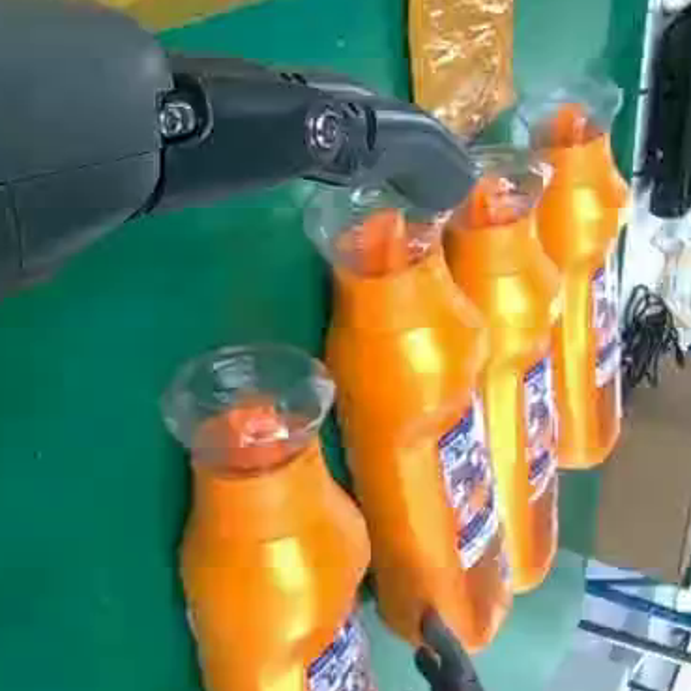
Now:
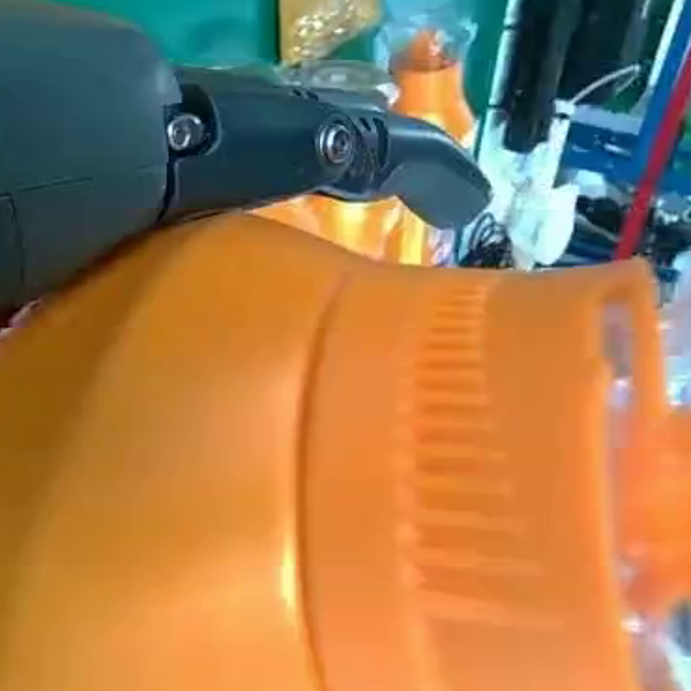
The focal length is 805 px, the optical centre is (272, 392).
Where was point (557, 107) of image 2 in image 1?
out of view
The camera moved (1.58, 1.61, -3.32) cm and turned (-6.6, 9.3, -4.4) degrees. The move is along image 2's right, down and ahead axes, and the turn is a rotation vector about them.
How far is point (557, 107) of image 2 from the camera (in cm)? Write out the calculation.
Same point in image 1: out of view, so can't triangulate
Estimated depth ≈ 84.5 cm
